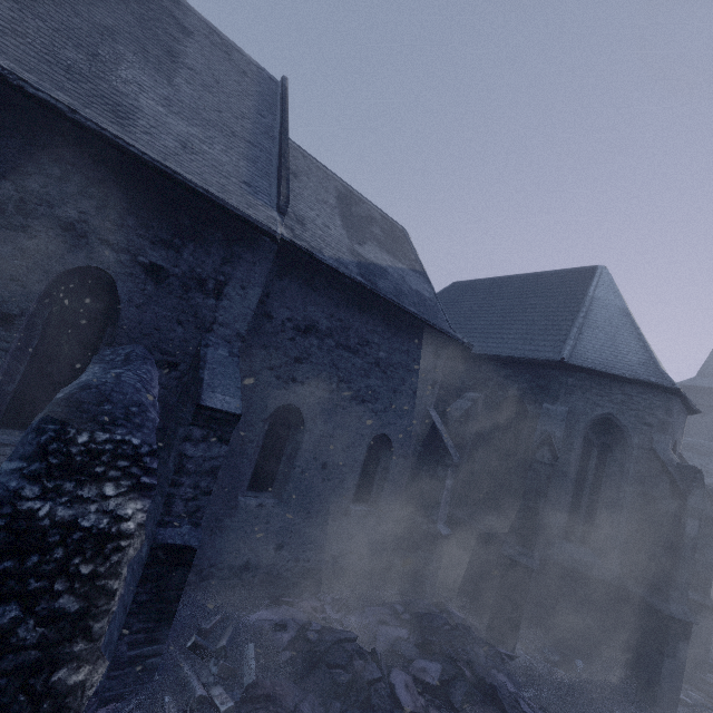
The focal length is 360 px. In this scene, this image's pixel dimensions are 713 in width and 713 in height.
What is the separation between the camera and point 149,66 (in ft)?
22.1

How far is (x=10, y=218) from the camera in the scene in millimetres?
4734

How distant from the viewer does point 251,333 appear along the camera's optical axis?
23.3 ft

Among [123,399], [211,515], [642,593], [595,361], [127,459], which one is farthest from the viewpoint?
[595,361]

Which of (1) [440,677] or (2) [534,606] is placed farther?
(2) [534,606]

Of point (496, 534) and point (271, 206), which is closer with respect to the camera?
point (271, 206)

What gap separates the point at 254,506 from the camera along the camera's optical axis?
24.3ft

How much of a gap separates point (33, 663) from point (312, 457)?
6.32 meters

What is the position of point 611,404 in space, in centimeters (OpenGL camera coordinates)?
(695, -132, -973)

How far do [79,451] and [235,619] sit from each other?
220 inches

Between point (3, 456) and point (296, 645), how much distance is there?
17.6 feet

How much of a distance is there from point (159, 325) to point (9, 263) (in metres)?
1.92

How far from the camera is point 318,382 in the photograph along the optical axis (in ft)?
26.6

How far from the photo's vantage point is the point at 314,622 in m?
6.62

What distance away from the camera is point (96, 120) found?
489cm

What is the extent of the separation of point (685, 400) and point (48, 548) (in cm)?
1368

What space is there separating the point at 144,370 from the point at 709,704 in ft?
49.1

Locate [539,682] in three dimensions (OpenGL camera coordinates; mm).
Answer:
(3801, -6759, -7395)

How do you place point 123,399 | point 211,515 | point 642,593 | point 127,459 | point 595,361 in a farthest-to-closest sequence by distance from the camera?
point 595,361, point 642,593, point 211,515, point 123,399, point 127,459

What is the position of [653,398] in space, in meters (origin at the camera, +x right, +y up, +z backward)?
(7.96, -1.12, -9.56)

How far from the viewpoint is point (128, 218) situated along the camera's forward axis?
5.50m

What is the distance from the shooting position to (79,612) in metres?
2.10

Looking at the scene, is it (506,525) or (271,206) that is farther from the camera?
(506,525)
